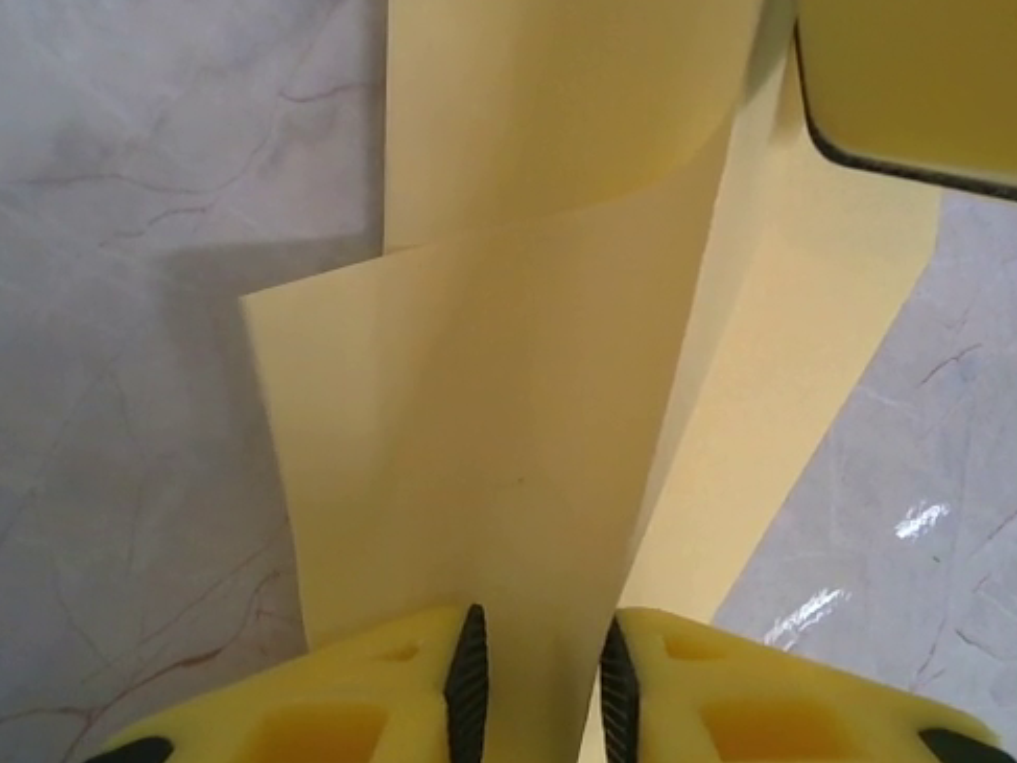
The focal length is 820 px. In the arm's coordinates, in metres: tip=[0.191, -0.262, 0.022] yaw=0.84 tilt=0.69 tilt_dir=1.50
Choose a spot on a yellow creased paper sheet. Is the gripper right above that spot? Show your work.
Yellow creased paper sheet: pixel (470, 387)
Where the gripper would land: (542, 649)
Gap right in the image ≈ -0.008 m
Gap up in the image ≈ 0.030 m
Image right, in the arm's axes = (cos(yaw), sin(yaw)) = (cos(0.84), sin(0.84)) = (0.667, 0.745)
Image up, in the arm's axes = (-sin(yaw), cos(yaw)) = (-0.745, 0.667)
Move = gap right * image right + gap up * image up = -0.008 * (0.667, 0.745) + 0.030 * (-0.745, 0.667) = (-0.028, 0.014) m
New position = tip + move = (0.191, -0.262) + (-0.028, 0.014) = (0.163, -0.248) m
Distance to move = sqrt((-0.028)^2 + 0.014^2) = 0.031 m
Lined up (within 0.02 m)? 0.031 >= 0.02, so no
